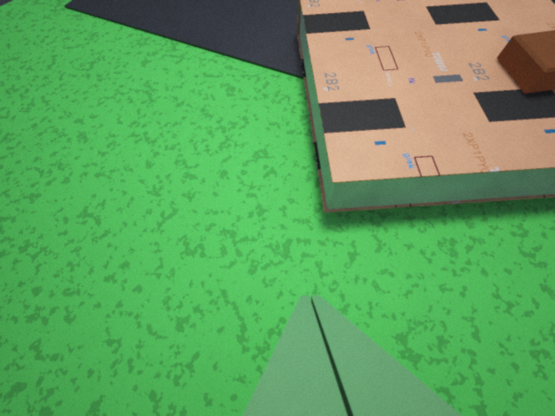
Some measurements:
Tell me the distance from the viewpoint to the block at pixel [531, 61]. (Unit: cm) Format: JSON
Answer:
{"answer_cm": 13.3}
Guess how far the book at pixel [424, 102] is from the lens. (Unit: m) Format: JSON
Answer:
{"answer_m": 0.140}
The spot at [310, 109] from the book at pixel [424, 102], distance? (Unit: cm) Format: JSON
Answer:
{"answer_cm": 7.0}
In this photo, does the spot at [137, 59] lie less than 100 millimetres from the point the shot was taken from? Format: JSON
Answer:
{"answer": false}
